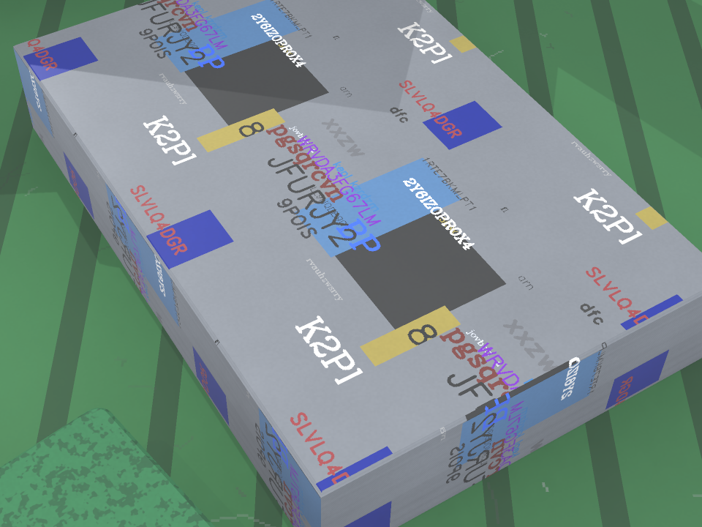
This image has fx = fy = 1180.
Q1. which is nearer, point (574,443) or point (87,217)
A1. Point (574,443)

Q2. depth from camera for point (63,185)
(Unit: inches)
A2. 12.9 inches

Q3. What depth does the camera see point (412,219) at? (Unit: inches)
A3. 11.0 inches

